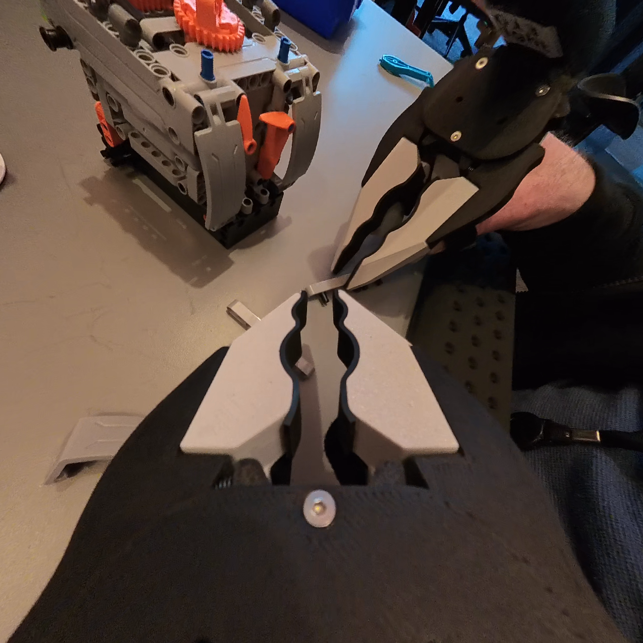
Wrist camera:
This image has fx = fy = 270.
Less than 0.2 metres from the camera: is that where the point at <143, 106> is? Yes.
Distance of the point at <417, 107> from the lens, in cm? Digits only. 18.0
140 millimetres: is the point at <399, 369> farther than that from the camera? No.
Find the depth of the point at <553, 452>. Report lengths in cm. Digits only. 20.2
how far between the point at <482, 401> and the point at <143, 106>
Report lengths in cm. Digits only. 26.9
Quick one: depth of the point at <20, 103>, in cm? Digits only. 18.1
